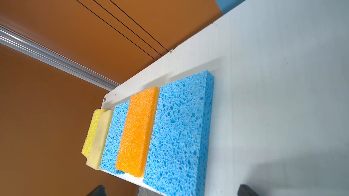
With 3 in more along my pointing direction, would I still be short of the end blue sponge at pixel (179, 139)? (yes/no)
No
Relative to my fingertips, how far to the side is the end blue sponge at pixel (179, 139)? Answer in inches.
right 0.4
